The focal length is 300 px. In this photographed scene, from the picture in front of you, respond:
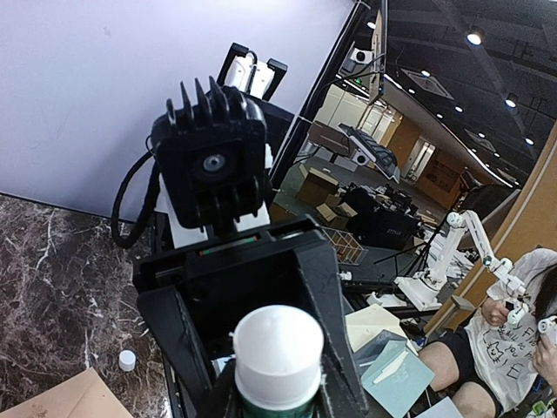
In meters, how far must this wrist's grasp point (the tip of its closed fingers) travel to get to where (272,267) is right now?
0.057

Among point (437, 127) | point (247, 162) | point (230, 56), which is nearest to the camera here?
point (247, 162)

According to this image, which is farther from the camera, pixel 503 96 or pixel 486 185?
pixel 503 96

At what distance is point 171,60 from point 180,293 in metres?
0.580

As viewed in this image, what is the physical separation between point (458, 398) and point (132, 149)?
3.831 ft

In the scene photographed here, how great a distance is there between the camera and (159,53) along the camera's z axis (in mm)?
542

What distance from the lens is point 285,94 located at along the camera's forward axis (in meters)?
0.688

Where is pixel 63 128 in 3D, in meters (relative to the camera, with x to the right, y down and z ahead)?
(-0.463, -0.183, 0.540)

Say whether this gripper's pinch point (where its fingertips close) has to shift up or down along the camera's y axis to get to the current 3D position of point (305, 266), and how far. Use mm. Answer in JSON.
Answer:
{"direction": "up", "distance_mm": 29}

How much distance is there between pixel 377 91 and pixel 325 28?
0.742 feet

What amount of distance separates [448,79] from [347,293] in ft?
15.046

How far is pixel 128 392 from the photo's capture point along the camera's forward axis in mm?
317

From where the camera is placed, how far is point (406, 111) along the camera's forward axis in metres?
4.412

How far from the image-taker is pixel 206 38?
0.559 metres

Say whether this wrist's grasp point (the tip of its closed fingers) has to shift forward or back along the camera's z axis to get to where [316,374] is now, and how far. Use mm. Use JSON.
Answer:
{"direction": "back", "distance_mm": 28}

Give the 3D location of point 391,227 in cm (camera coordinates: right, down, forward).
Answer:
(149.7, 21.6, 352.5)

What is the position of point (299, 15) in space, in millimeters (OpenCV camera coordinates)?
(67, -453, 592)

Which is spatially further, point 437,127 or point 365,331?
point 437,127

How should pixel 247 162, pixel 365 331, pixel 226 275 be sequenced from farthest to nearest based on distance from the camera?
1. pixel 365 331
2. pixel 226 275
3. pixel 247 162

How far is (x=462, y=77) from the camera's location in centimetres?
349.4

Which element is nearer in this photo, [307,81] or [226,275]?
[226,275]

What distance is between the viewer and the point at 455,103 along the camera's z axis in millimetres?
4307

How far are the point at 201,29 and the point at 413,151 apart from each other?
15.847ft

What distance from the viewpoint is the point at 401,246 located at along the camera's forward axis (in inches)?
149.93

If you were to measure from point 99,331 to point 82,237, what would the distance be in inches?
9.16

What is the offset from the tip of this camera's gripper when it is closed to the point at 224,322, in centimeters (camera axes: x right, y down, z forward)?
(-2.7, 0.6, 5.9)

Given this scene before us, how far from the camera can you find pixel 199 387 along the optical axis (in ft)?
0.311
